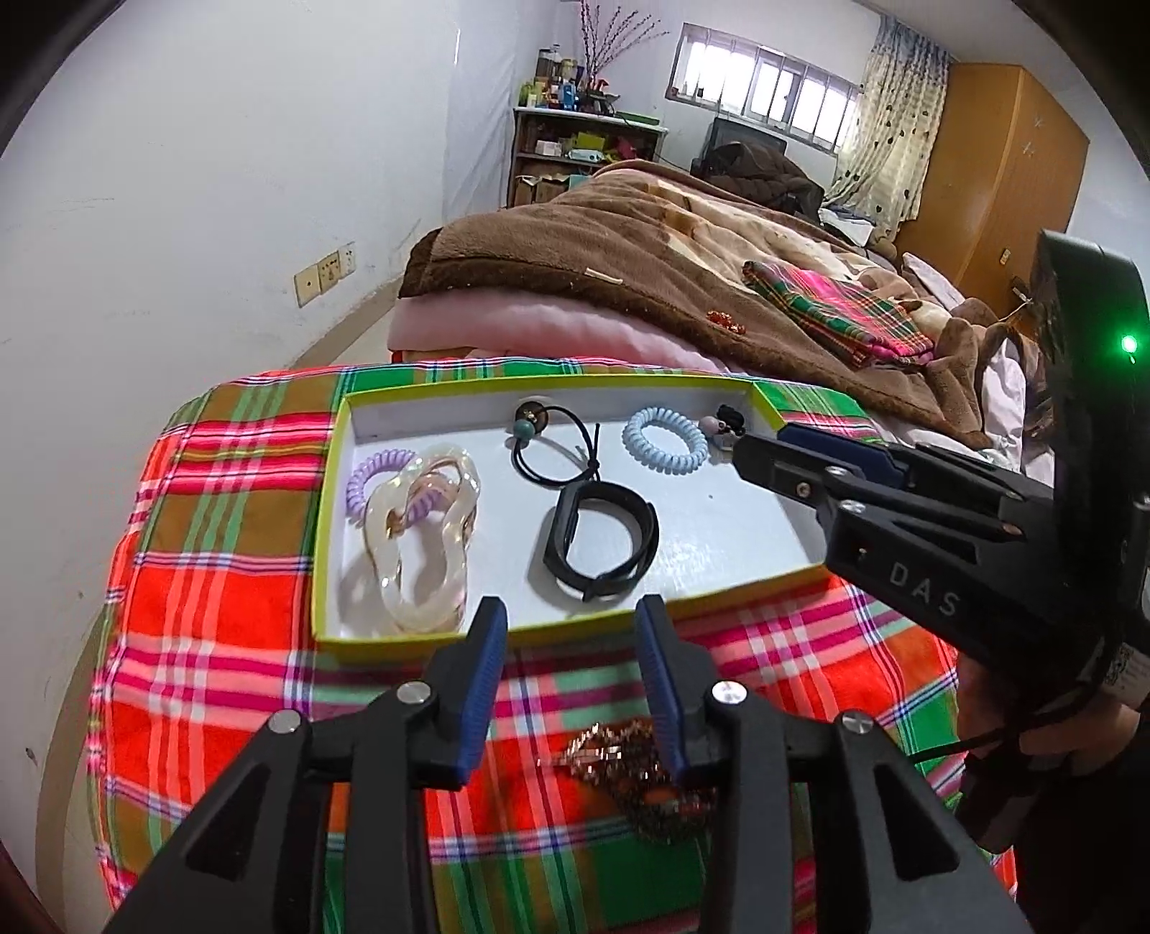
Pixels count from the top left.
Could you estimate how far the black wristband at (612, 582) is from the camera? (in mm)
197 millimeters.

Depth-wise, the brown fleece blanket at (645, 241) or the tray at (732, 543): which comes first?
The closer one is the tray.

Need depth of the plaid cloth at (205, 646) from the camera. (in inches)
Approximately 5.9 inches.

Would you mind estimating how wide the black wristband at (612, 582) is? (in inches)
I'd estimate 2.1 inches.

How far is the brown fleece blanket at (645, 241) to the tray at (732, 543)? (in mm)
Looks like 490 millimeters.

